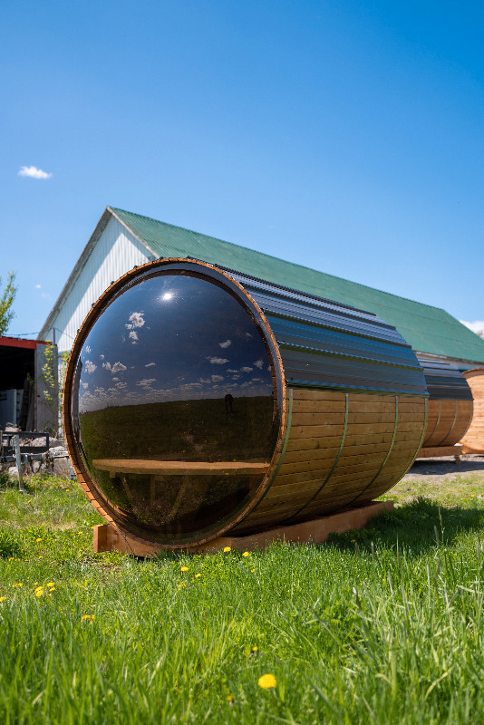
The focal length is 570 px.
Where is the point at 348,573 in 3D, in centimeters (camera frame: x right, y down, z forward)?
(64, 126, 340)

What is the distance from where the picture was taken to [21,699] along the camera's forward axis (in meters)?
1.78

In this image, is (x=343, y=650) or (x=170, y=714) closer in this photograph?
(x=170, y=714)

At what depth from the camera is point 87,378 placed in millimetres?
5074

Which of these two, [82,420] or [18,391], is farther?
[18,391]

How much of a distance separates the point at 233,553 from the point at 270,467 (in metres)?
0.71

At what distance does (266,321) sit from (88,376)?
1.80 m

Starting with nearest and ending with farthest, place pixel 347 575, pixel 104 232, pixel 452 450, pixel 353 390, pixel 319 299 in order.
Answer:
1. pixel 347 575
2. pixel 353 390
3. pixel 319 299
4. pixel 452 450
5. pixel 104 232

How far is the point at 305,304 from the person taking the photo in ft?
17.7

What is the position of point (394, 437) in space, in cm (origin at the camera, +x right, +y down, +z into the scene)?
(155, 76, 578)

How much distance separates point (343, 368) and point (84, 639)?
3265 mm

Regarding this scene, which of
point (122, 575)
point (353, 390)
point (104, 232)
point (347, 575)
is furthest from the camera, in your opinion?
point (104, 232)

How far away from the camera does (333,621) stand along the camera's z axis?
96.2 inches

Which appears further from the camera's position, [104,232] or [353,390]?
[104,232]

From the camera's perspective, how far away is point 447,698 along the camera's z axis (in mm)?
1874

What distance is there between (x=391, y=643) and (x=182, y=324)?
9.50 feet

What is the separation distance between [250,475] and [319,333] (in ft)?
4.76

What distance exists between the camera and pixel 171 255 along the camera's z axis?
57.9 feet

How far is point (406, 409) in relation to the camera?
5.98 metres

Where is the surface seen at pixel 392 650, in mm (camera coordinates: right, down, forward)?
(483, 926, 1837)

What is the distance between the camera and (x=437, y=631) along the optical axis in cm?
226

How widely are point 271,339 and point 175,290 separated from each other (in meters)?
0.98

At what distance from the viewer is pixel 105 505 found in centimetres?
512
